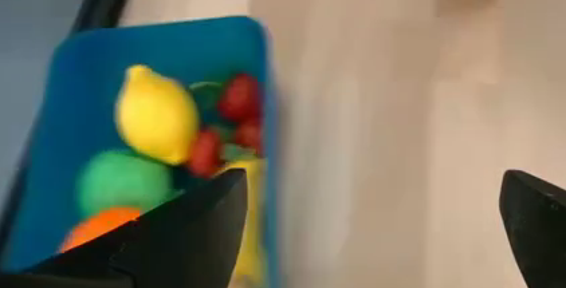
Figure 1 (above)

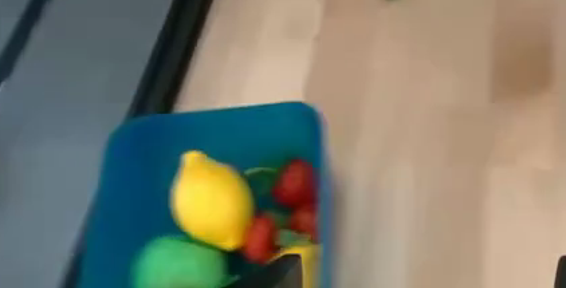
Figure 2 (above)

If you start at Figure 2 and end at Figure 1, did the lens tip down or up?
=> down
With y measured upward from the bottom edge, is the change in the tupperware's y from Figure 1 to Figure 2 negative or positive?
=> negative
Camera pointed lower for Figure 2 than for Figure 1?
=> no
